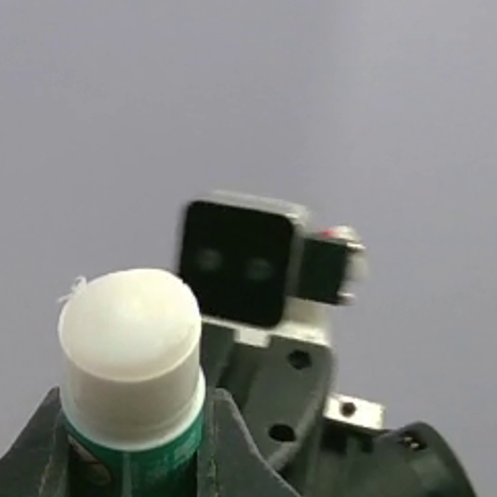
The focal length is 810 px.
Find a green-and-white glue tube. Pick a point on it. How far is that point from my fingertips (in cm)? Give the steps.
Where the fingertips would meet: pixel (144, 407), depth ≈ 14.9 cm
Green-and-white glue tube: pixel (130, 325), depth ≈ 9.9 cm
Ahead = object depth - fingertip depth = 9.9 - 14.9 = -5.0 cm
Right of the fingertips ≈ 0.0 cm
Down from the fingertips ≈ -1.6 cm
Straight-line distance = sqrt(ahead^2 + right^2 + down^2) = sqrt((-5.0)^2 + 0.0^2 + (-1.6)^2) = 5.2 cm
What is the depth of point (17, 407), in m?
0.807
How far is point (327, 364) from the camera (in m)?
0.242
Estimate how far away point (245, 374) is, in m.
0.251
